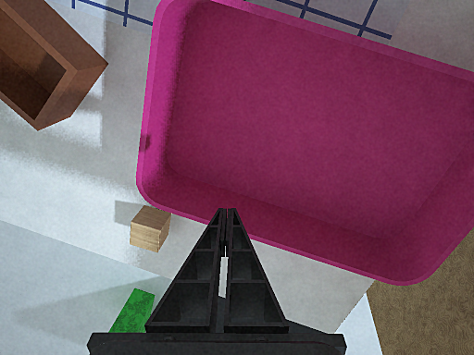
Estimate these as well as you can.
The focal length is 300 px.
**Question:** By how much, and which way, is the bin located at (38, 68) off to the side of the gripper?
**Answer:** 8.5 in left

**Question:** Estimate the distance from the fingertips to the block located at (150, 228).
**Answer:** 7.7 in

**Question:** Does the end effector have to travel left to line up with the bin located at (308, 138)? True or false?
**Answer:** False

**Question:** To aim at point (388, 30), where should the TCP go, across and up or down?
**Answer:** 5.4 in right and 4.2 in up

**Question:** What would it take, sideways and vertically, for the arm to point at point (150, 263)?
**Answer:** 5.0 in left and 8.3 in down

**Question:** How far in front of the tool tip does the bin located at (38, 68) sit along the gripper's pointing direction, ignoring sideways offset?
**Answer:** 7.1 in

